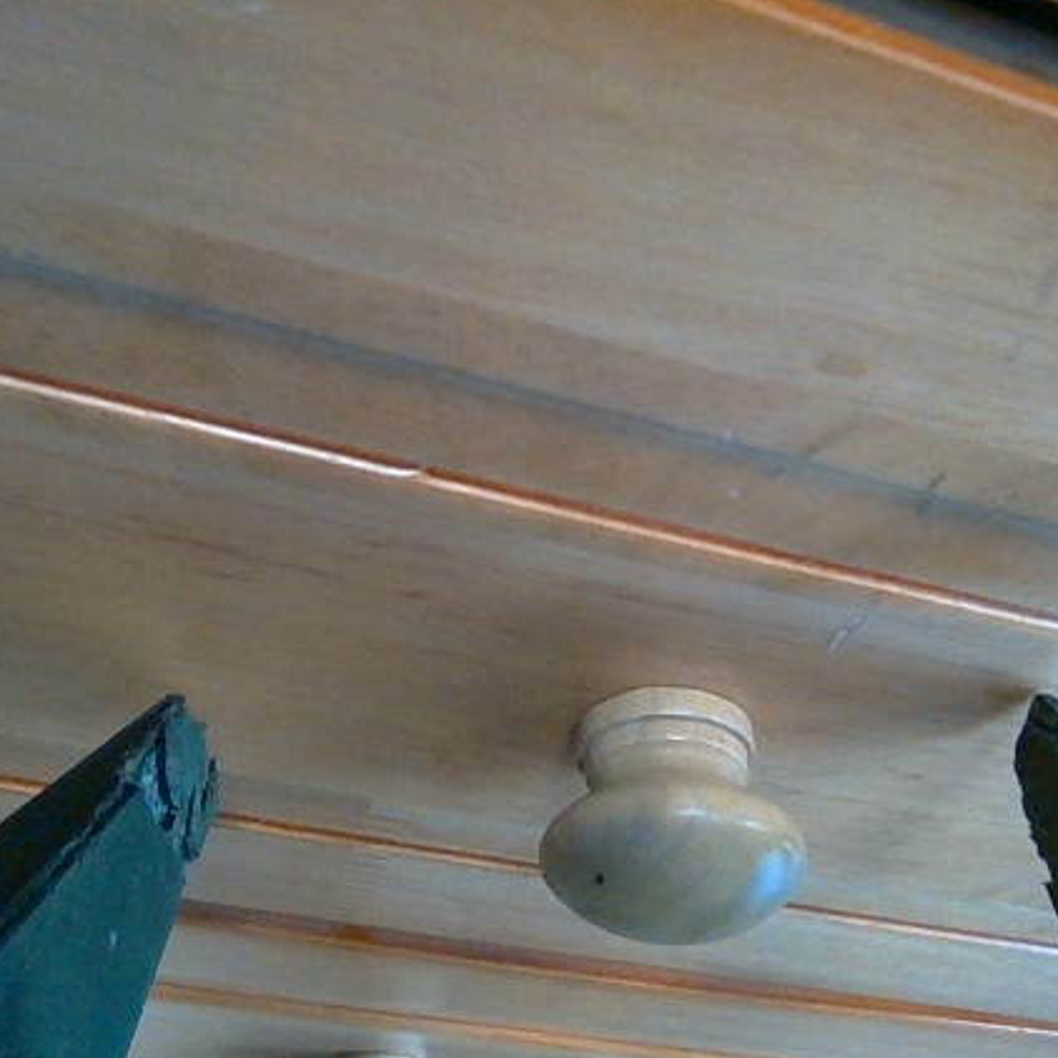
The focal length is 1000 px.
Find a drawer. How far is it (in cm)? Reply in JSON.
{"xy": [460, 259], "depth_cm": 6.3}
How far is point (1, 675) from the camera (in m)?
0.101
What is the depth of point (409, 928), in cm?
15.3
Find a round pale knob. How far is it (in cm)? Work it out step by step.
Location: (670, 823)
Endpoints: (646, 945), (721, 697)
Size in pixels = √((721 - 646)² + (945 - 697)²) = 259 px
Real size ≈ 2.5 cm
Distance from the camera = focal length · real size / size in pixels = 1000 · 2.5 / 259 = 9.7 cm
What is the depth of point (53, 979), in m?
0.076
